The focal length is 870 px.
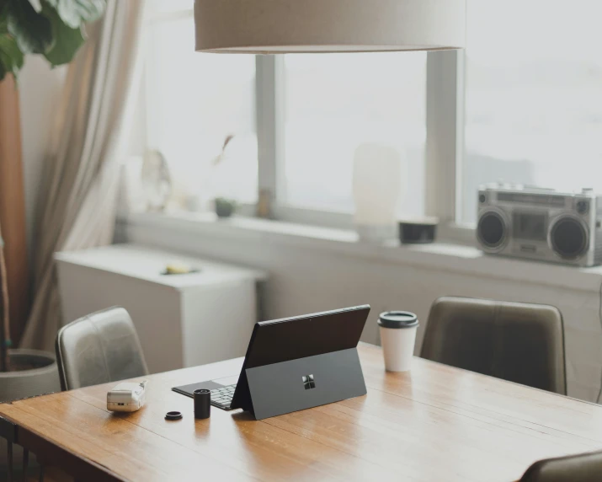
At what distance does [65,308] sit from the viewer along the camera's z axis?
403cm

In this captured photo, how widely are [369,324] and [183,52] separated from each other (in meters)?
1.86

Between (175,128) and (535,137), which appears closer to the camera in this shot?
(535,137)

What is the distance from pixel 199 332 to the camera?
10.8ft

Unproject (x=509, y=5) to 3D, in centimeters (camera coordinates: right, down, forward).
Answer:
(69, -78, 287)

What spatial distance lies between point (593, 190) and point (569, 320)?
0.40 m

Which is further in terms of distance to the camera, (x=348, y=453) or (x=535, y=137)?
(x=535, y=137)

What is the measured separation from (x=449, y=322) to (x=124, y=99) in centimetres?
219

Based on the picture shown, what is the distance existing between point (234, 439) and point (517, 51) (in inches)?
69.0

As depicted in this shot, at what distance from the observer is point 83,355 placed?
232 centimetres

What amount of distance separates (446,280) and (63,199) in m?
2.14

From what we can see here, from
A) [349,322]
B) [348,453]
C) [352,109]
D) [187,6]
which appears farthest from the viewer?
[187,6]

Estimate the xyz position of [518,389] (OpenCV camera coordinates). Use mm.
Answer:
(518, 355, 2064)

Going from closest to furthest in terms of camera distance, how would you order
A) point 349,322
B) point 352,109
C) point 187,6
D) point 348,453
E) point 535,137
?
point 348,453
point 349,322
point 535,137
point 352,109
point 187,6

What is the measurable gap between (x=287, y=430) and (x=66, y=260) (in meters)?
2.39

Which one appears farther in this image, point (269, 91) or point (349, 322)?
point (269, 91)

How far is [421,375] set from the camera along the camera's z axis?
7.15ft

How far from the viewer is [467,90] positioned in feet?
9.98

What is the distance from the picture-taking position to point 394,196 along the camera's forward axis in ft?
10.2

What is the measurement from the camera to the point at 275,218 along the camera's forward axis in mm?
3842

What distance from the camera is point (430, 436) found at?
5.74 ft

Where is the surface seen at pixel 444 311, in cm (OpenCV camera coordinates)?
(41, 20, 246)

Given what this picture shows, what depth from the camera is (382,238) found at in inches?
124
